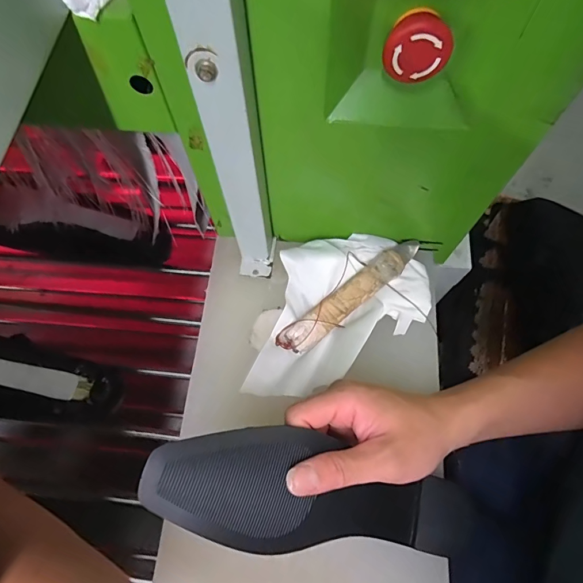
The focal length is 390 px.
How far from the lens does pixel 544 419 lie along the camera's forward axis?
1.101ft

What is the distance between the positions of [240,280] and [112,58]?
226 millimetres

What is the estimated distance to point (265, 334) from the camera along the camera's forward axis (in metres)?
0.390

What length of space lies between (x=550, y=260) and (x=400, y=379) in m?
0.411

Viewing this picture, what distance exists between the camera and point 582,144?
1.536m

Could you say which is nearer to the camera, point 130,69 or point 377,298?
point 130,69

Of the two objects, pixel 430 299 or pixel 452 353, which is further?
pixel 452 353

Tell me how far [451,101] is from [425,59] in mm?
47

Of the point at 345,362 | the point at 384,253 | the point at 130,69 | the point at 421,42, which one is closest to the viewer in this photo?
the point at 421,42

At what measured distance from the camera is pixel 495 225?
68.5cm

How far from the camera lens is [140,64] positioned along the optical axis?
243mm

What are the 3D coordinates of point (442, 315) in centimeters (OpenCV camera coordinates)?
(25.8, 4.2, 66.7)

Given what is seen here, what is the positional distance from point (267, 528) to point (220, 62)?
28.7cm

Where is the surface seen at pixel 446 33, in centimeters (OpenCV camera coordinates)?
(8.5, -14.1, 21.5)

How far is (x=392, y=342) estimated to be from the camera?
383mm

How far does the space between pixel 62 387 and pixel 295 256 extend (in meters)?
0.272

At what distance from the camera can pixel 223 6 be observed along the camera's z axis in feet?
0.585

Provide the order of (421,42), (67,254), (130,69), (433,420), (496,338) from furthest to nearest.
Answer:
(496,338), (67,254), (433,420), (130,69), (421,42)

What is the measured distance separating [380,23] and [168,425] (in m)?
0.585

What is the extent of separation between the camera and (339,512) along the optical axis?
0.988 feet

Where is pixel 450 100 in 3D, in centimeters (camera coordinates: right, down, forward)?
(10.7, -12.8, 26.4)

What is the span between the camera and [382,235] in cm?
41.5
